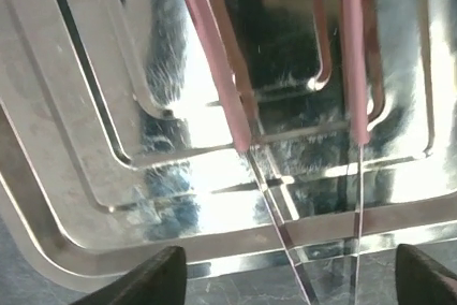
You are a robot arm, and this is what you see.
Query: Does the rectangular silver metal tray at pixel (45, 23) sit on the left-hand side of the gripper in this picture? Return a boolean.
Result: True
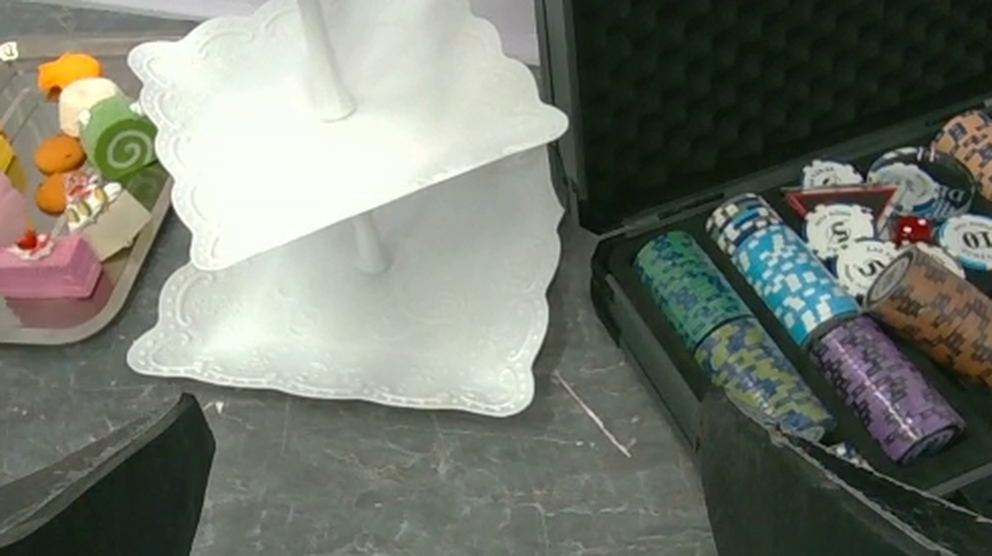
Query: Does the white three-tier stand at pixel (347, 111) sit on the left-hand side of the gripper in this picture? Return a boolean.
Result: True
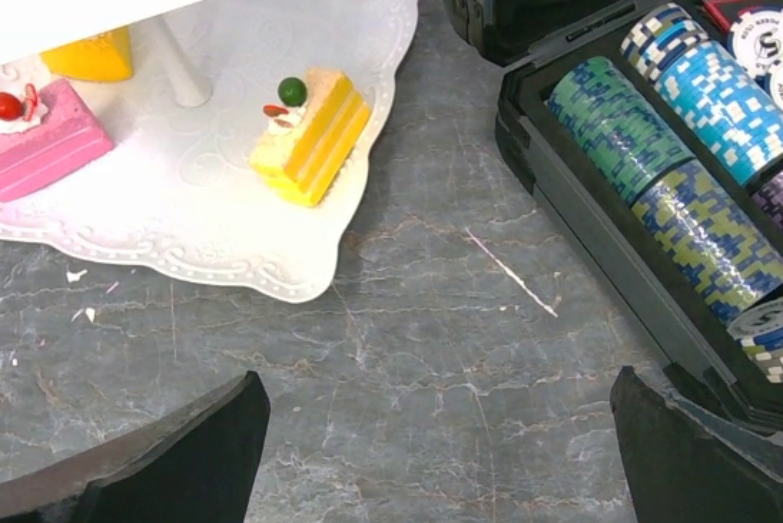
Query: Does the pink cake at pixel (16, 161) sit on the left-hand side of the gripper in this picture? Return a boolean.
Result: True
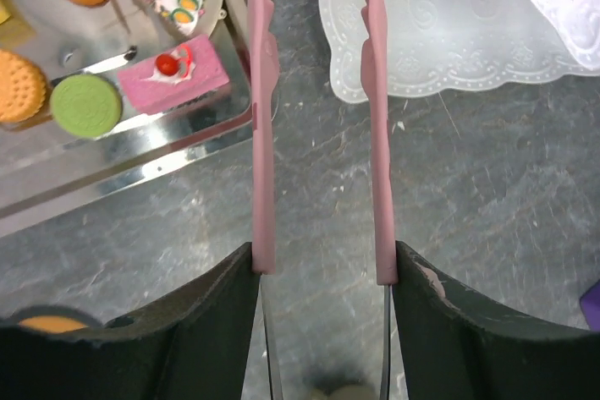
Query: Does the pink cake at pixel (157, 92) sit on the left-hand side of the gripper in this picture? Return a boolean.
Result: True
